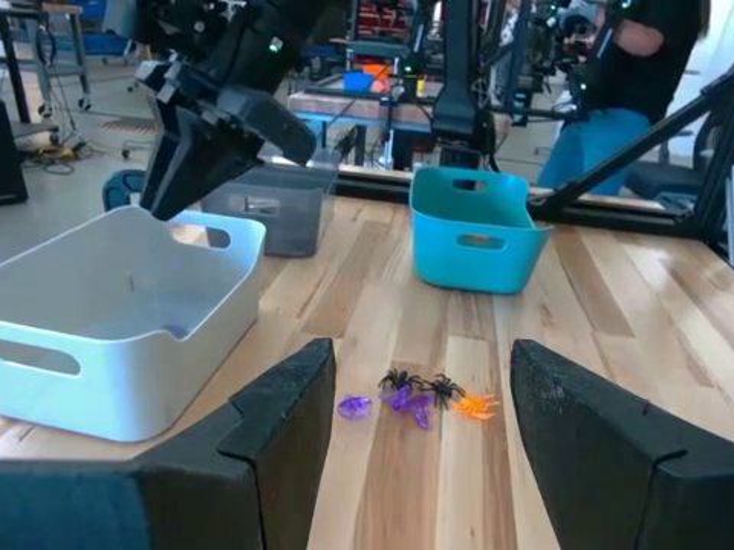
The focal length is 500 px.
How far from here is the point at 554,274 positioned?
56.9cm

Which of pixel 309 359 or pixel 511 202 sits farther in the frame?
pixel 511 202

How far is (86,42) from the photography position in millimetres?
5306

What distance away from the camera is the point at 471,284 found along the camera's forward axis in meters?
0.50

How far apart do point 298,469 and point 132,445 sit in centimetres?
28.0

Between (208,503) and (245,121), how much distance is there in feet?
0.84

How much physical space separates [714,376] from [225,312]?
40.3 cm

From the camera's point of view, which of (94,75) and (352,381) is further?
(94,75)

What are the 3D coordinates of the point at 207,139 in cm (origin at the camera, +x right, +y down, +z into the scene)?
(-10.3, -8.7, 32.2)

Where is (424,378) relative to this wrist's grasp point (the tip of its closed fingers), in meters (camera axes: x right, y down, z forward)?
(0.031, 0.060, 0.273)

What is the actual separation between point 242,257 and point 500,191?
36.3cm

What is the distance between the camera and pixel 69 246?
384mm

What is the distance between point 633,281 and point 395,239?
0.29 metres

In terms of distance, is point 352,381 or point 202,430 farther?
point 352,381

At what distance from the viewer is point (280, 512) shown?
6.8 cm

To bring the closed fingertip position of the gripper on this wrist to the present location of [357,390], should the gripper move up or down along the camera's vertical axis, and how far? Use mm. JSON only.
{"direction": "down", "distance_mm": 65}

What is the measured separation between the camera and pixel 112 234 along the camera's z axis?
42.7 centimetres

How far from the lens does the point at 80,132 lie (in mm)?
4379

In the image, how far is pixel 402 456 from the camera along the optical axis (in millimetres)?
310

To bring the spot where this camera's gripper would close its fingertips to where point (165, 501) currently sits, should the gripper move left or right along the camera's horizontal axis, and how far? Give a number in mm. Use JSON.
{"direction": "left", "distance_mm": 29}

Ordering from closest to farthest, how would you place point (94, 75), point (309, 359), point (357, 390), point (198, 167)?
point (309, 359)
point (198, 167)
point (357, 390)
point (94, 75)

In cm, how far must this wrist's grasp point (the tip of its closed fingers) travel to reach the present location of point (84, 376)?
24.5

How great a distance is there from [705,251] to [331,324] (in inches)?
22.04

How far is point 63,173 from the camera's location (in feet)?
11.72

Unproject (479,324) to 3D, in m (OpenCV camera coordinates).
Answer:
(0.105, 0.046, 0.457)

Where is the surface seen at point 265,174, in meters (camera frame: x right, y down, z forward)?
(-0.131, -0.129, 0.647)

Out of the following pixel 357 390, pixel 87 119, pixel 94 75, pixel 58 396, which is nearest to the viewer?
pixel 58 396
